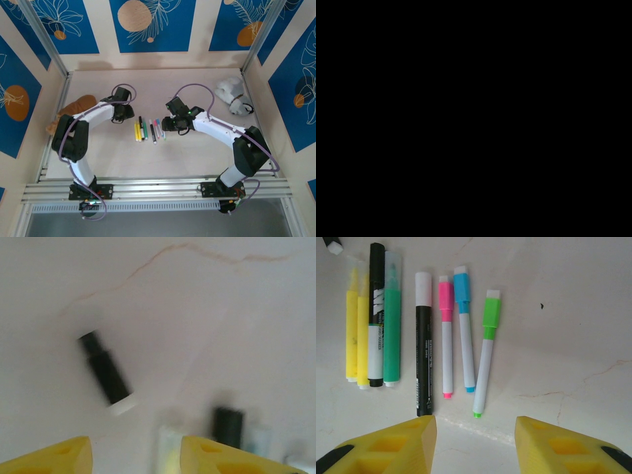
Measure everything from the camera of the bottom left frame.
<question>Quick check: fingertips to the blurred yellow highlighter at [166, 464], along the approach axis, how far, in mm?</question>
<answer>28 mm</answer>
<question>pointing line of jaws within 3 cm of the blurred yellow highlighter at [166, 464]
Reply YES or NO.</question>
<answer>NO</answer>
